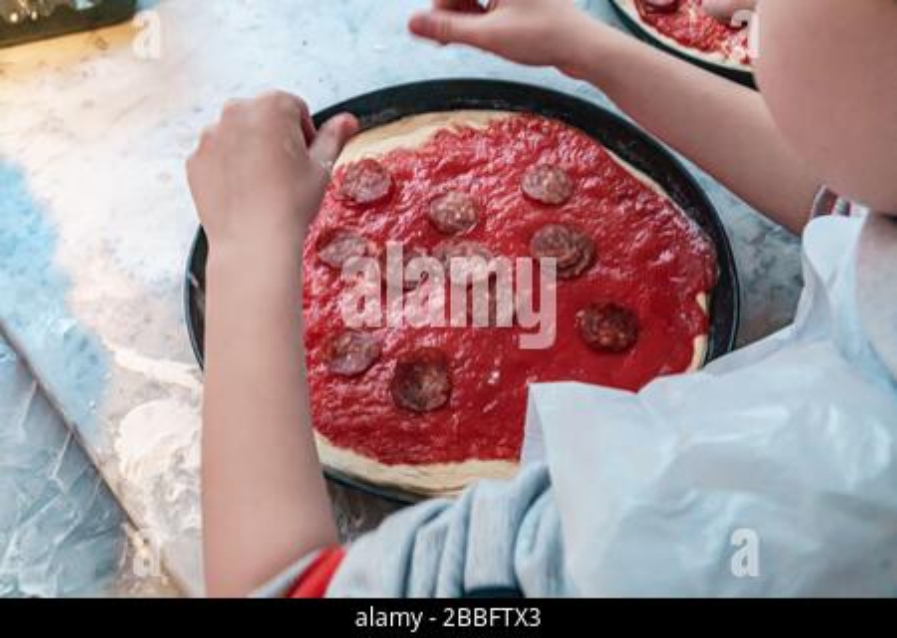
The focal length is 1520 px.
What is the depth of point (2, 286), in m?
0.85
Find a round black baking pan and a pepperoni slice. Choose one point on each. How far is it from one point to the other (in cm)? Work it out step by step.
Round black baking pan: pixel (547, 108), depth ≈ 90.0 cm
Pepperoni slice: pixel (565, 248), depth ≈ 84.4 cm
Difference in the image plane ≈ 8.6 cm
Depth difference = 90.0 - 84.4 = 5.6 cm
Total distance = sqrt(difference in the image plane^2 + depth difference^2) = sqrt(8.6^2 + 5.6^2) = 10.3 cm
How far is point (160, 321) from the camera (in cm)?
84.6
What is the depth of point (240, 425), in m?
0.67
